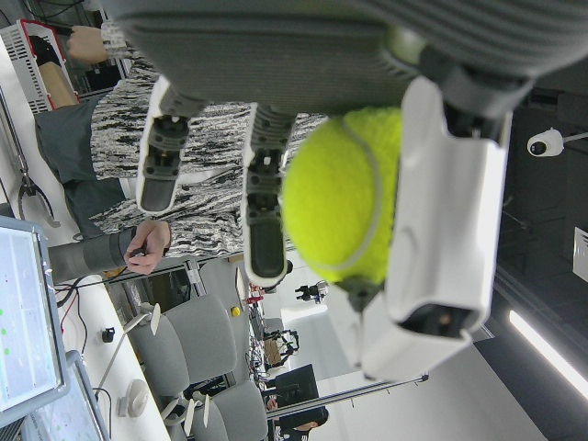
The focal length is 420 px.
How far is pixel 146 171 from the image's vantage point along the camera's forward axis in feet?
0.553

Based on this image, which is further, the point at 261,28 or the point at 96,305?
the point at 96,305

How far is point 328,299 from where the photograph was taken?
0.079 m

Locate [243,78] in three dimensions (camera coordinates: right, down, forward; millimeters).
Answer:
(-9, -25, 75)

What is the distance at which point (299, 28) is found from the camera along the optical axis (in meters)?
0.063

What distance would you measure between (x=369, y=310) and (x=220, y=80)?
4.8 centimetres

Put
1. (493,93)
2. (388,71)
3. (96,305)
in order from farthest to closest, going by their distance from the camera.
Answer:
(96,305), (388,71), (493,93)

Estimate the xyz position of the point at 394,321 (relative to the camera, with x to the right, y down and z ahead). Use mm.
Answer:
(14, 14, 59)

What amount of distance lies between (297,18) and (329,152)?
24 millimetres

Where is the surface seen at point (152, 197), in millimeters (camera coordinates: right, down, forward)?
(-60, -10, 176)

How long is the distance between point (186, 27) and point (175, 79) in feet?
0.050

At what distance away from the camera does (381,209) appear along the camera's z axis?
72 mm

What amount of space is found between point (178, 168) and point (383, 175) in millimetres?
119

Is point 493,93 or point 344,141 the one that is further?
point 344,141

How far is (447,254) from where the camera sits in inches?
2.10

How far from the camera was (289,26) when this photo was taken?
63 mm

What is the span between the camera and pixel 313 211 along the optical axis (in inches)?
2.85

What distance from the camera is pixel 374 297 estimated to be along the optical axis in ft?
0.225

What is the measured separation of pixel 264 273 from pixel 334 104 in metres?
0.092

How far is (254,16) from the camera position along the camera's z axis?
6.1cm

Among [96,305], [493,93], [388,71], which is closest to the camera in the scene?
[493,93]

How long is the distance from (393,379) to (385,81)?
51 mm

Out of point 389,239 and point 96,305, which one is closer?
point 389,239
